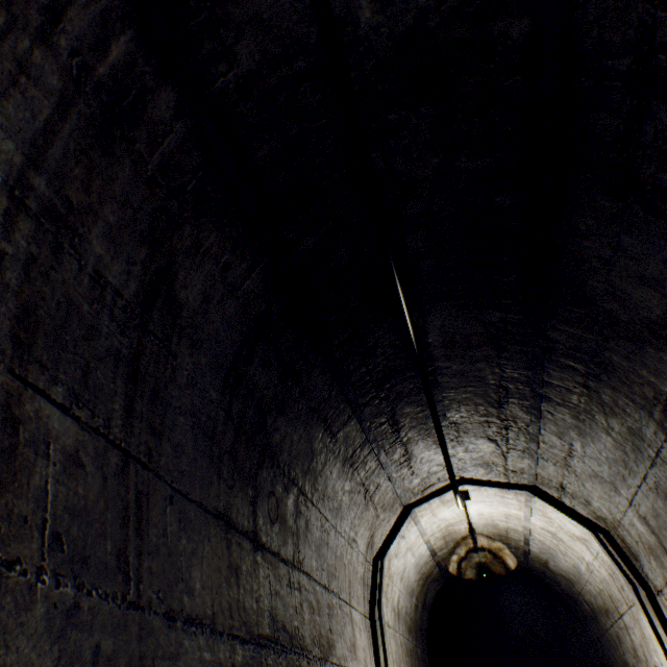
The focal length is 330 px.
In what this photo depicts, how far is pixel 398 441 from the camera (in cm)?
194

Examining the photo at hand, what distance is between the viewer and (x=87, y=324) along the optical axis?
0.80 metres

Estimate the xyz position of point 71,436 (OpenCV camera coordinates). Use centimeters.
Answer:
(-58, 23, 74)

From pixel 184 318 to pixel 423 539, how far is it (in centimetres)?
291

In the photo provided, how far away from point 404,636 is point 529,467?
7.18 feet

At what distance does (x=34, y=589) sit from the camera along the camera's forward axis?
621 mm

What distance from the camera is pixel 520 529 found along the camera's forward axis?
289 centimetres

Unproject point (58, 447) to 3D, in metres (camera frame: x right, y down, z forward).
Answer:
(-0.59, 0.24, 0.71)

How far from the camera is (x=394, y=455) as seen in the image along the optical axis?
2.01 m

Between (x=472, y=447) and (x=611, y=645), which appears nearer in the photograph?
(x=472, y=447)

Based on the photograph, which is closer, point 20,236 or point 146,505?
point 20,236

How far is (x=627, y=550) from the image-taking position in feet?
6.35

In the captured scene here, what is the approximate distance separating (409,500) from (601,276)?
1931mm

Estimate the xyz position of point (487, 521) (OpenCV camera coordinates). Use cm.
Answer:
(135, 165, 293)

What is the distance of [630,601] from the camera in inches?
87.0

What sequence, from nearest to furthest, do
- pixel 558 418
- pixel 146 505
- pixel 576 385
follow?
pixel 146 505, pixel 576 385, pixel 558 418

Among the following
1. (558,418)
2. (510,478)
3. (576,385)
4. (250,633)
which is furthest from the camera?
(510,478)

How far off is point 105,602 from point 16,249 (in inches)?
30.7

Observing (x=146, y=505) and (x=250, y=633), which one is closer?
(x=146, y=505)

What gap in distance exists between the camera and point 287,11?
2.61 ft

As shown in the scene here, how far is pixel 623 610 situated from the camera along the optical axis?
2355 mm

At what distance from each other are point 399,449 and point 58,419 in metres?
1.69

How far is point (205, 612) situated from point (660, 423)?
1717mm
